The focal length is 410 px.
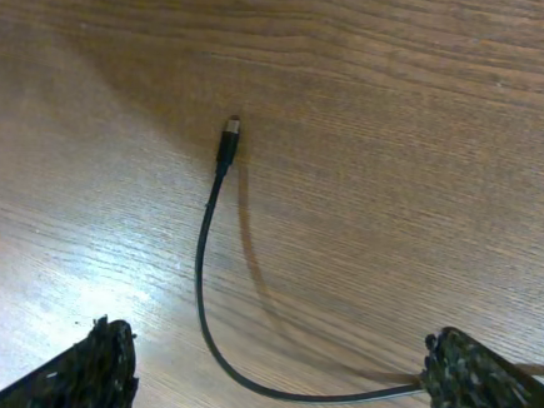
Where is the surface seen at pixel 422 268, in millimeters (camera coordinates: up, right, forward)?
(-33, 76, 204)

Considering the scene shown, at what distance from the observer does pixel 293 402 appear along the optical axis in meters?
0.26

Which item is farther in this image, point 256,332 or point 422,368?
point 256,332

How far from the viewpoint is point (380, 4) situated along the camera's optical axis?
18.7cm

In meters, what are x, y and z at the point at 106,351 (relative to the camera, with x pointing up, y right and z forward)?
(-0.029, -0.033, 0.082)

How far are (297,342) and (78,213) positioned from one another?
18.4 cm

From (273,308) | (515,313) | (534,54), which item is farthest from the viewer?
(273,308)

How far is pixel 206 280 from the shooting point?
0.27 meters

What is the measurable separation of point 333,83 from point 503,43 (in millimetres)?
78

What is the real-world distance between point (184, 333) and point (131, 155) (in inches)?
4.94

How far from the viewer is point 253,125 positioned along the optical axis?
0.749 feet

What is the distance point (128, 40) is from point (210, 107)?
72 millimetres

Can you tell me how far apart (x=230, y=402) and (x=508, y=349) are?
17.7 centimetres

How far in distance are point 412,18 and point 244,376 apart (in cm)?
23.1

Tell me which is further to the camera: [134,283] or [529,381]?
[134,283]

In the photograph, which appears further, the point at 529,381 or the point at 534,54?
the point at 534,54

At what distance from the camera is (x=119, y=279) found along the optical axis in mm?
299

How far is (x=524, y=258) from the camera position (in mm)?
182

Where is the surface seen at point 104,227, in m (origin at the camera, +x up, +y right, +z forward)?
(-0.016, -0.119, 0.295)

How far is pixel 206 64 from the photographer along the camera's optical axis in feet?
0.77

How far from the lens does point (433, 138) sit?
0.621 ft

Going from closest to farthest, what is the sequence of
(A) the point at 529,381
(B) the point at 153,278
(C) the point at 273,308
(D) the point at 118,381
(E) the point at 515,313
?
(A) the point at 529,381 < (D) the point at 118,381 < (E) the point at 515,313 < (C) the point at 273,308 < (B) the point at 153,278

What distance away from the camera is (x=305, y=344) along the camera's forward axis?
24.3 centimetres
